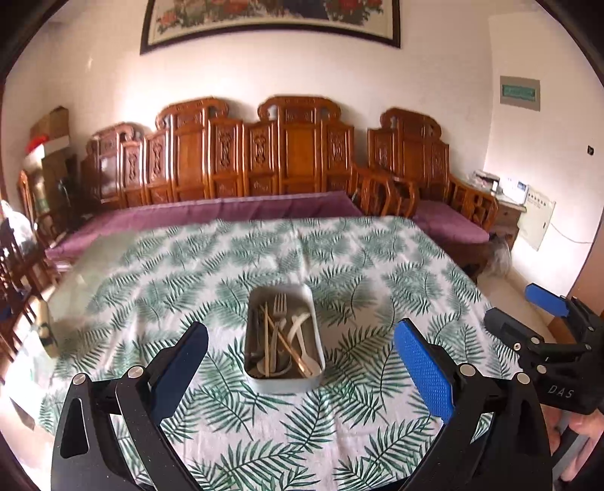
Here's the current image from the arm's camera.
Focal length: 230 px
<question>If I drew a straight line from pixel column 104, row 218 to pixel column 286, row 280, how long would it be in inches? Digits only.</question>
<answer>59.1</answer>
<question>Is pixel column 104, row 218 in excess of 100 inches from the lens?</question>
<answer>No.</answer>
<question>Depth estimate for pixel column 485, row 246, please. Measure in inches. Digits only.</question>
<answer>42.7</answer>
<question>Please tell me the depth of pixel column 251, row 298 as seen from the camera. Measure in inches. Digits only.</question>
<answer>17.6</answer>
